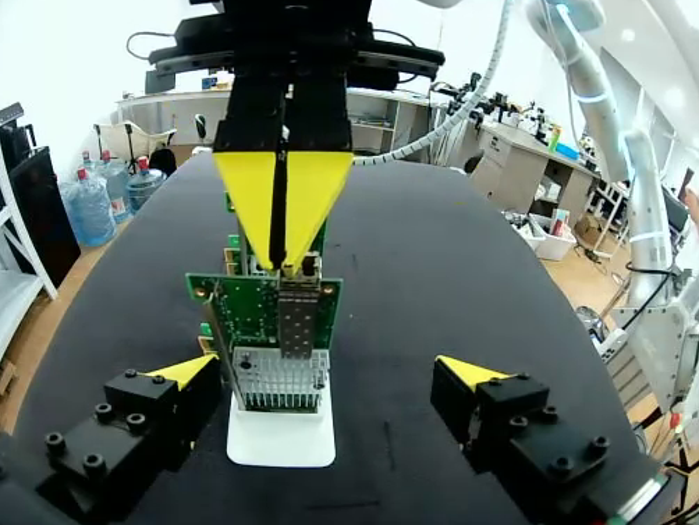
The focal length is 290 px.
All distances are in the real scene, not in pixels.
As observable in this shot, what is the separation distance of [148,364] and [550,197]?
254.4cm

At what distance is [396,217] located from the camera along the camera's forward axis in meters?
0.474

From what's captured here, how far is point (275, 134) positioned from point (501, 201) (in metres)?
2.121

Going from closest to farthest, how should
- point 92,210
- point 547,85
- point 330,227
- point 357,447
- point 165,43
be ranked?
1. point 357,447
2. point 330,227
3. point 92,210
4. point 165,43
5. point 547,85

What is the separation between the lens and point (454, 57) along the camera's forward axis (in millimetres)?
2307

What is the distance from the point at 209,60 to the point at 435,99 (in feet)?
9.055

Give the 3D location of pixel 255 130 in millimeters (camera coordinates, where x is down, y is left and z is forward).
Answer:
(-50, 35, 98)

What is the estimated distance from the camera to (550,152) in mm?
1737

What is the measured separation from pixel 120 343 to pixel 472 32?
3.429 m

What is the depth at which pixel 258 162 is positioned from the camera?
0.317 ft

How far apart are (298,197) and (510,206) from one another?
2196 millimetres

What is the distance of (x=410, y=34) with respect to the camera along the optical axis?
2180 millimetres

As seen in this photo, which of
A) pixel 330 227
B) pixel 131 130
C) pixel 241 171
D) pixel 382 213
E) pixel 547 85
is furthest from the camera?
pixel 547 85

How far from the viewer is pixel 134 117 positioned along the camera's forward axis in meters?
2.060

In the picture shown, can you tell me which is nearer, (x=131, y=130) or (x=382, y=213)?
(x=382, y=213)

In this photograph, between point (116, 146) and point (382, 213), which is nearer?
point (382, 213)

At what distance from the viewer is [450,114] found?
2175 millimetres

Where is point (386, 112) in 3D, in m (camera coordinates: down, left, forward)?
(-1.477, -0.387, 2.612)

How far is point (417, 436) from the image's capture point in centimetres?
20.7

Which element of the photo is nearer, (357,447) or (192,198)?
(357,447)

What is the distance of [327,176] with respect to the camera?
9.8cm

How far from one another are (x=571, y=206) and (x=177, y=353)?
2741 millimetres

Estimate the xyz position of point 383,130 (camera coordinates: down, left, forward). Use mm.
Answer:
(-1235, -337, 2545)
